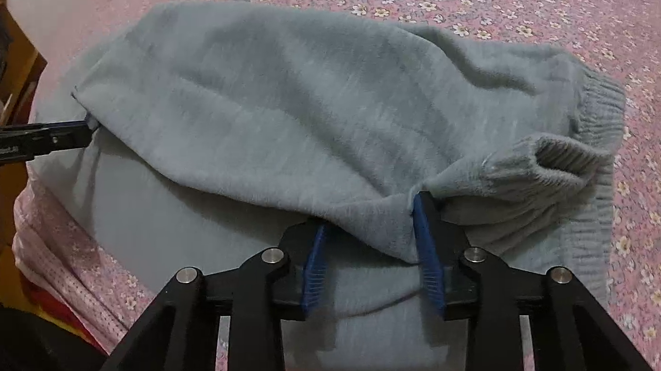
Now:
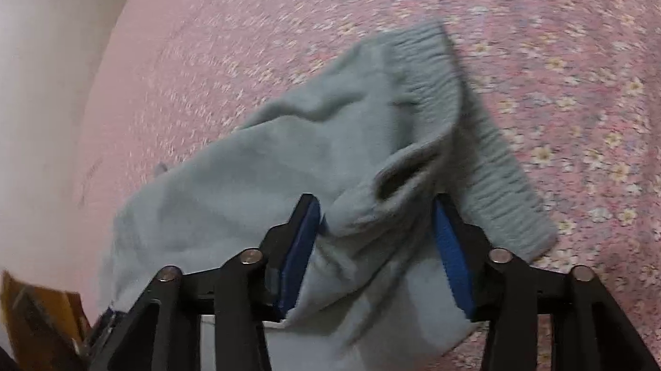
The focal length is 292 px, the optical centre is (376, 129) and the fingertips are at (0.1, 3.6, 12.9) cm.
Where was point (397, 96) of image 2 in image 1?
[574, 114]
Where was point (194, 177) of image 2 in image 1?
[296, 26]
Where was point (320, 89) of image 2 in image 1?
[494, 57]
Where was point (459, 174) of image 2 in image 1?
[570, 214]
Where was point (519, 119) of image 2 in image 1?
[624, 204]
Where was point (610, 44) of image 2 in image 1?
out of view
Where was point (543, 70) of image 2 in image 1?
[652, 182]
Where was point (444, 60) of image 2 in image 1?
[620, 114]
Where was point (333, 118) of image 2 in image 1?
[490, 91]
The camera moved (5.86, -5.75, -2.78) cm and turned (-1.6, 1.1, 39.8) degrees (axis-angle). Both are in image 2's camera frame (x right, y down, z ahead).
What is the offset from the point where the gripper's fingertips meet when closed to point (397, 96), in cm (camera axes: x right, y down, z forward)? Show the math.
Same point in image 1: (574, 114)
Lens distortion: too large to triangulate
Depth ≈ 15.9 cm
Right of the camera = (x - centre x) · depth / focal length = (397 - 376) · 15.9 / 292 = 1.1 cm
Down from the camera = (y - centre y) · depth / focal length = (96 - 129) · 15.9 / 292 = -1.8 cm
Offset = (right, down, depth) - fingertips = (1.1, -1.8, 15.9) - (0.1, 3.6, 12.9) = (1.0, -5.4, 3.0) cm
Between the fingers? no
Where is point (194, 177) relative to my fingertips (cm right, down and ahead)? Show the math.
Same point in image 1: (296, 26)
Lens distortion: too large to triangulate
Depth ≈ 18.8 cm
Right of the camera ≈ -13.8 cm
Down from the camera ≈ 3.6 cm
Offset = (right, down, depth) - fingertips = (-13.8, 3.6, 18.8) - (0.1, 3.6, 12.9) = (-13.9, 0.0, 5.9) cm
Between the fingers? no
